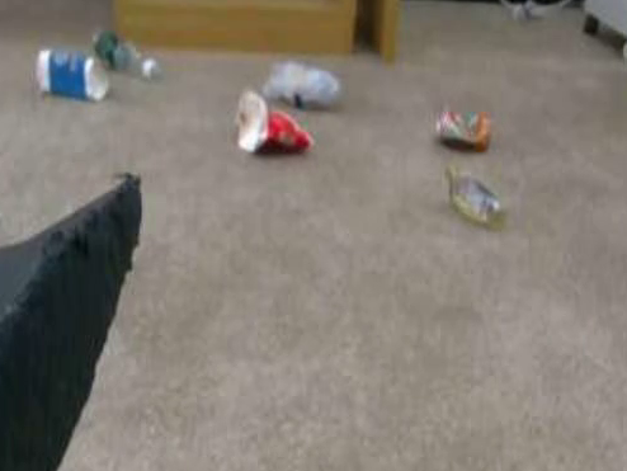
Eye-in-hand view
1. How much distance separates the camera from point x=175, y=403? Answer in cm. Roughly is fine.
63 cm
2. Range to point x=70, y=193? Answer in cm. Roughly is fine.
93 cm
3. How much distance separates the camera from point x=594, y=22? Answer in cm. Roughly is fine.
192 cm
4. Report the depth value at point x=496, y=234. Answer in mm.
910 mm
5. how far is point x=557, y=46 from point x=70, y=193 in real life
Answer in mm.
1439 mm
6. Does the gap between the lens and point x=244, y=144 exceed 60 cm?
yes
